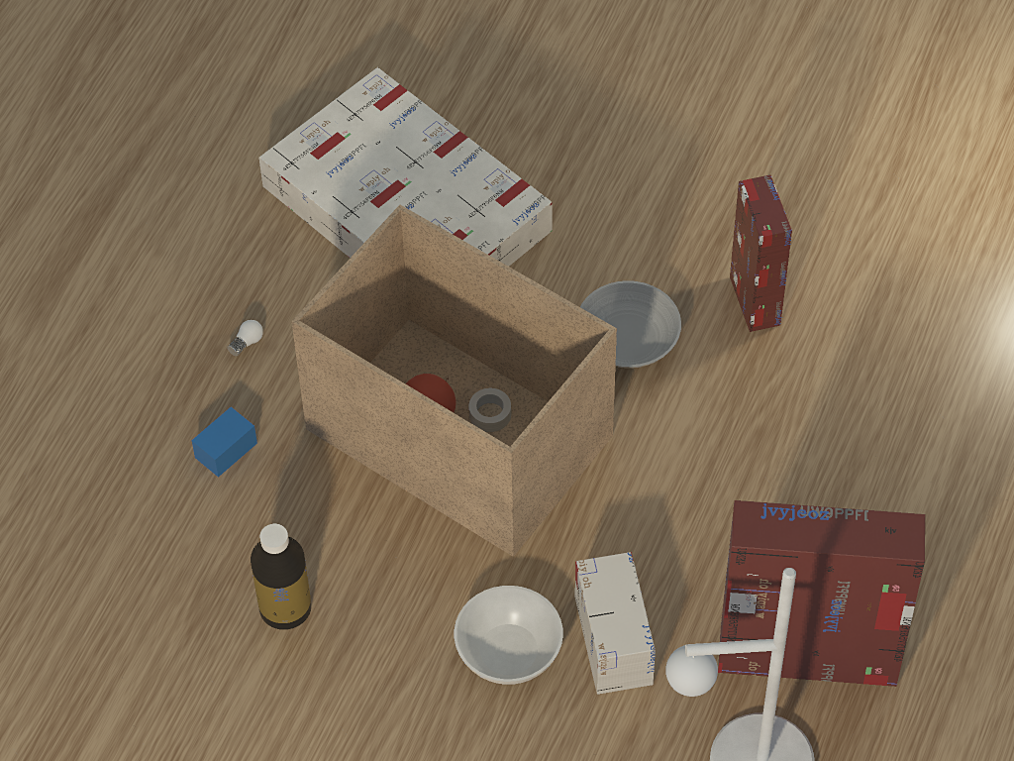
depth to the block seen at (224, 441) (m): 3.2
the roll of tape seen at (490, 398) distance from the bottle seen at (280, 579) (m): 0.4
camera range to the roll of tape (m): 3.2
